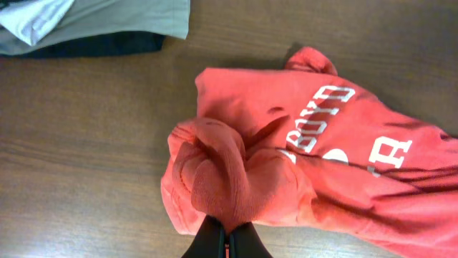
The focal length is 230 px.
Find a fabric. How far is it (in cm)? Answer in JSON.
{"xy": [296, 155], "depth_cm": 27.8}
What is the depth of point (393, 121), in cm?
29.3
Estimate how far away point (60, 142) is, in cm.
28.1
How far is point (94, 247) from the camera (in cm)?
27.2
